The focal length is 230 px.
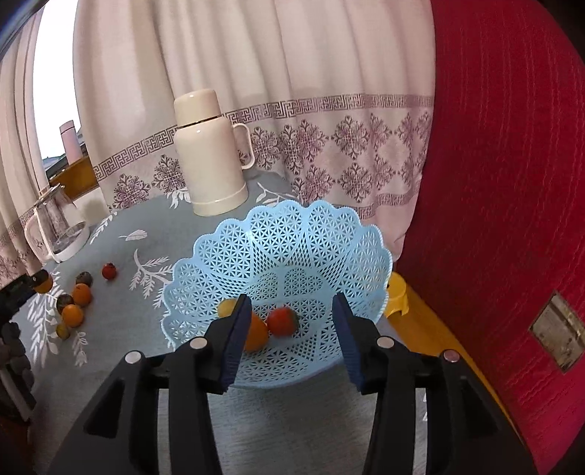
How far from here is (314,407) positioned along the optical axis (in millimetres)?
135

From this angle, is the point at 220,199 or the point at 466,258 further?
the point at 466,258

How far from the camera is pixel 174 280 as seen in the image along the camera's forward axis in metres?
0.213

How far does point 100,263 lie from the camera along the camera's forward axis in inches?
13.54

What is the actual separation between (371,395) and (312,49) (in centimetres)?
80.6

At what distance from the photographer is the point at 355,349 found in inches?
2.97

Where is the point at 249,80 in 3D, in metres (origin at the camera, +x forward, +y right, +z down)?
(0.545, -0.126, -0.460)

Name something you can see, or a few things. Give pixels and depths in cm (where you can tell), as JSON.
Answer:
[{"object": "blurred red fruit", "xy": [282, 322], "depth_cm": 18.3}, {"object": "blue lattice basket", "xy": [294, 241], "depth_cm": 28.3}, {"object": "cream thermos", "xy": [210, 155], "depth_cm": 38.1}, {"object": "small yellow fruit", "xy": [227, 307]}]

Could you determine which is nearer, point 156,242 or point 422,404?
point 422,404

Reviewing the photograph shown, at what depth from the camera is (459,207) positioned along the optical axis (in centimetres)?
72.2

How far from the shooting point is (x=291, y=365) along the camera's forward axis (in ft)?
0.522

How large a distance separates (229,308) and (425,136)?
100.3cm

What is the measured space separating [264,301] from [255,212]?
0.112 metres

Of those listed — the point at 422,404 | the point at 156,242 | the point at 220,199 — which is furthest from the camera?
the point at 220,199

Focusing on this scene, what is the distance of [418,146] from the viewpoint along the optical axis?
0.811m

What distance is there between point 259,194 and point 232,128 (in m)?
0.150

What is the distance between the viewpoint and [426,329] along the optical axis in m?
0.863

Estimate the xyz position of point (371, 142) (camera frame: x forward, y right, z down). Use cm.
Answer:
(70.3, 26.8, -32.6)
